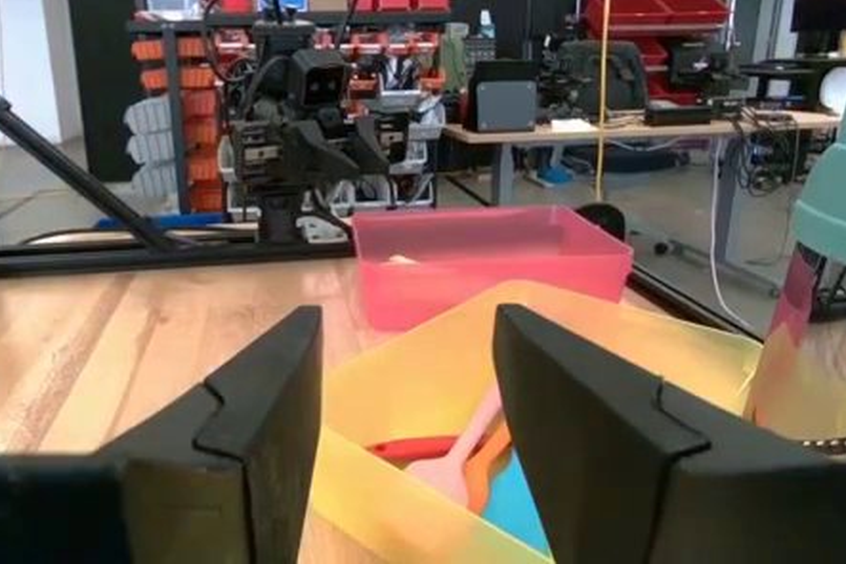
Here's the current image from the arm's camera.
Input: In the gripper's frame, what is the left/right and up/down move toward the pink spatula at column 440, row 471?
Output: Move the gripper 1.7 inches to the right and 8.1 inches down.
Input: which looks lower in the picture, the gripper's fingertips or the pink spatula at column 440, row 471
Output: The pink spatula at column 440, row 471 is lower in the picture.
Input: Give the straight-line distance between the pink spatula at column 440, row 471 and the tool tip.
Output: 11.2 inches from the fingertips.
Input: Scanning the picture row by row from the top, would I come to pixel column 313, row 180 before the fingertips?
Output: Yes.
